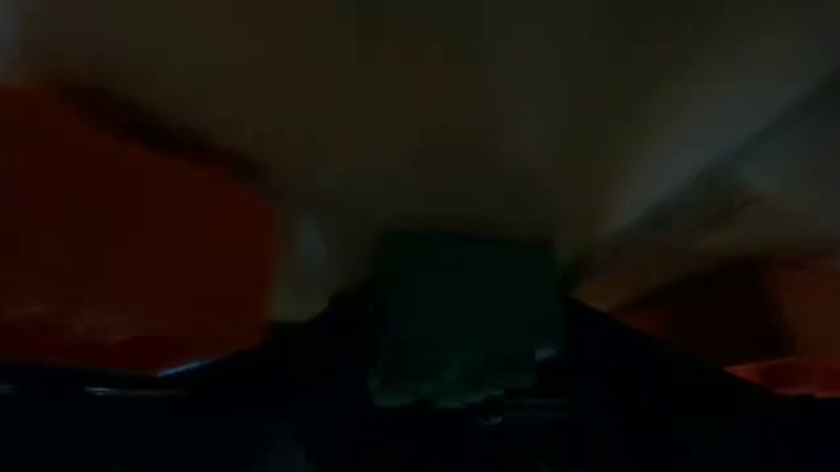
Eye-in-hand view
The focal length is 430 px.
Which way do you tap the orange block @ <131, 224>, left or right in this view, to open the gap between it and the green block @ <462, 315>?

Left.

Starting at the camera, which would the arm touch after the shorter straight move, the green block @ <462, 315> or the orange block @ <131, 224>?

The orange block.

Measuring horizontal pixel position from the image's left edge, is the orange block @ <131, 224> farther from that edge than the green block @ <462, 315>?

No.

